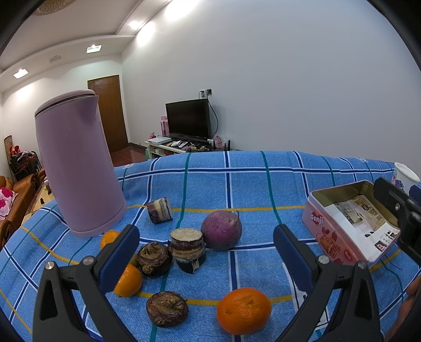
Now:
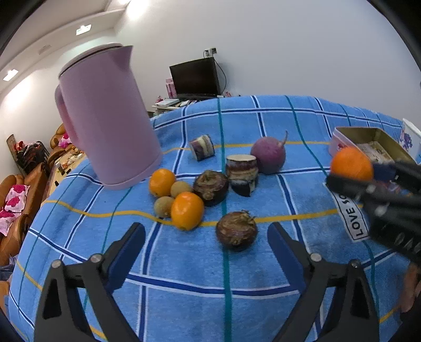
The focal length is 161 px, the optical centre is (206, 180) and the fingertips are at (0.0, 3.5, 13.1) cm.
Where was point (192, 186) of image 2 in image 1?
[136, 255]
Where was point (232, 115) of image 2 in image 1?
[199, 175]
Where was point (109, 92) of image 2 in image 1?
[73, 144]
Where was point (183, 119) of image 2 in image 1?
[150, 173]
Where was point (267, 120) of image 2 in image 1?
[235, 182]
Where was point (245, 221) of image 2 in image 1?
[171, 306]
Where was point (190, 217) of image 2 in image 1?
[125, 287]
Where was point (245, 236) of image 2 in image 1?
[169, 319]
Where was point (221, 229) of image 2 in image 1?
[148, 307]
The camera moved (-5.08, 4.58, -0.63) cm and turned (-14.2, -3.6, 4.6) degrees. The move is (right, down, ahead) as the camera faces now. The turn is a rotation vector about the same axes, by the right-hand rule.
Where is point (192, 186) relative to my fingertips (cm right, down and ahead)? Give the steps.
Same point in image 1: (136, 255)
Lens distortion: too large to triangulate
Depth ≈ 19.9 cm
Right of the camera = (x − centre x) × depth ÷ focal length = (192 − 206) × 19.9 ÷ 161 = -1.7 cm
Down from the camera = (y − centre y) × depth ÷ focal length = (186 − 180) × 19.9 ÷ 161 = 0.7 cm
Offset = (right, down, depth) − fingertips = (-1.7, 0.7, 19.9) − (0.0, 3.5, 13.1) = (-1.7, -2.8, 6.8) cm
Between the fingers? no
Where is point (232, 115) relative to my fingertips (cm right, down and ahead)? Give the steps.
Same point in image 1: (199, 175)
Lens distortion: too large to triangulate
Depth ≈ 29.9 cm
Right of the camera ≈ 5.4 cm
Down from the camera ≈ -12.9 cm
Offset = (right, down, depth) − fingertips = (5.4, -12.9, 29.9) − (0.0, 3.5, 13.1) = (5.4, -16.4, 16.8) cm
Between the fingers? no
